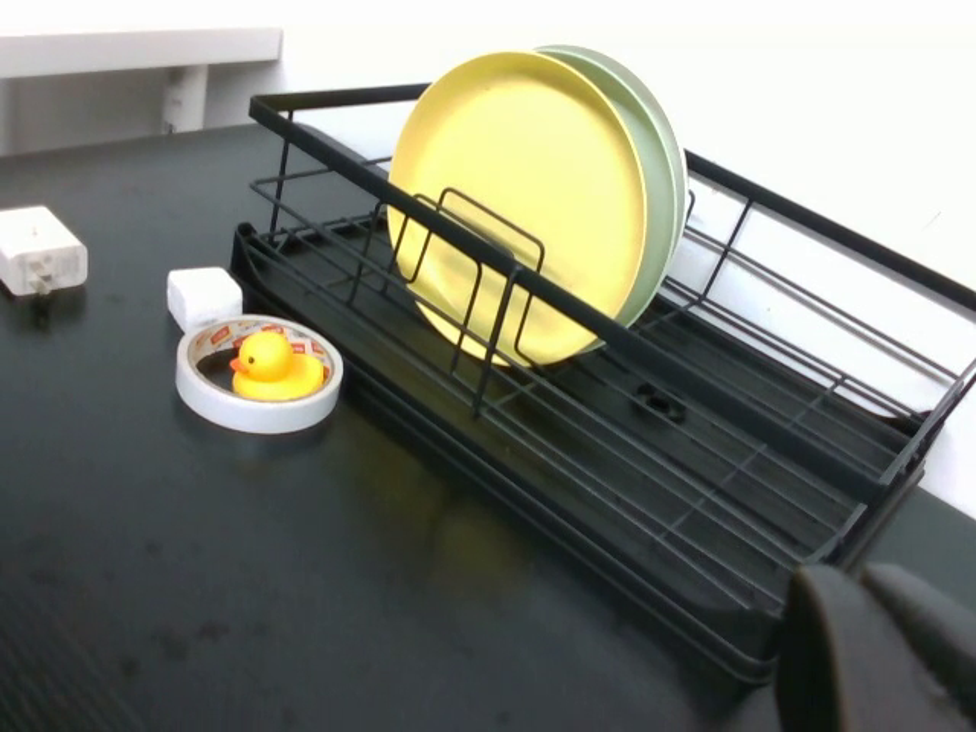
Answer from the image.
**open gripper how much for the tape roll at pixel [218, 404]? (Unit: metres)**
It measures about 0.090 metres.

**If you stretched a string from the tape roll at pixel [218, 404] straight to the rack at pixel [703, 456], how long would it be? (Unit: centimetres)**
My estimate is 29.2 centimetres.

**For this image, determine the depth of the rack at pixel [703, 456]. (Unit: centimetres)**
57.6 centimetres.

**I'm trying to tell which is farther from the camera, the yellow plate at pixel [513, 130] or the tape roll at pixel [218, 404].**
I think the yellow plate.

